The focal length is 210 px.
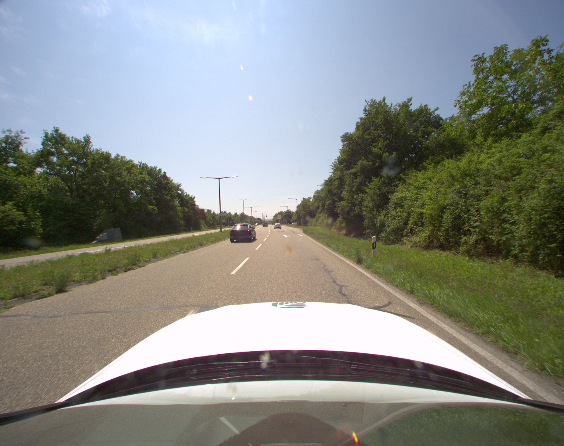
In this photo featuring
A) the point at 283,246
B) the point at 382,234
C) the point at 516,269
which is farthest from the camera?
the point at 382,234

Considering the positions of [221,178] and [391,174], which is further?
[221,178]

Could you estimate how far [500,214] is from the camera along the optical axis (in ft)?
23.1

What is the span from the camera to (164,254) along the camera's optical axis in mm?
9962

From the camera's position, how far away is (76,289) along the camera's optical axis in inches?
205

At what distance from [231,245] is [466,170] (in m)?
13.7

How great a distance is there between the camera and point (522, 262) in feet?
19.8

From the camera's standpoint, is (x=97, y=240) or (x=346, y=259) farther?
(x=97, y=240)

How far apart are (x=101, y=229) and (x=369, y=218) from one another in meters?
32.2

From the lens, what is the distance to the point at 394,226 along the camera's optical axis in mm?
13612

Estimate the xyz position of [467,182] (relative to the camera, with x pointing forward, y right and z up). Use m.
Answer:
(9.17, 7.88, 1.67)

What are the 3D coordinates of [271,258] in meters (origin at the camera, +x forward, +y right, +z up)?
(9.03, -0.63, -1.53)

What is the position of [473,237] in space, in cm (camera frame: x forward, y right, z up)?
(756, 672, -54)

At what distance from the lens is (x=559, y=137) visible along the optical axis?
4934mm

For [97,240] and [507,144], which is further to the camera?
[97,240]

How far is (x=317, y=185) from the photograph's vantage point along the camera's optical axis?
3268 cm

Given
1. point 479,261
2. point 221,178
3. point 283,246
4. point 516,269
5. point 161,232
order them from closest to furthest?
point 516,269 < point 479,261 < point 283,246 < point 221,178 < point 161,232

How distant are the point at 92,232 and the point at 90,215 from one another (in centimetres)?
199

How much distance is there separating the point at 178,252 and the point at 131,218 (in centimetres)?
3184

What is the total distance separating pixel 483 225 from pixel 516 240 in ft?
4.54

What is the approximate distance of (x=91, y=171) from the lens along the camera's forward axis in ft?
88.9

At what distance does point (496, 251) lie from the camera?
294 inches

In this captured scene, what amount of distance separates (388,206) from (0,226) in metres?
30.7
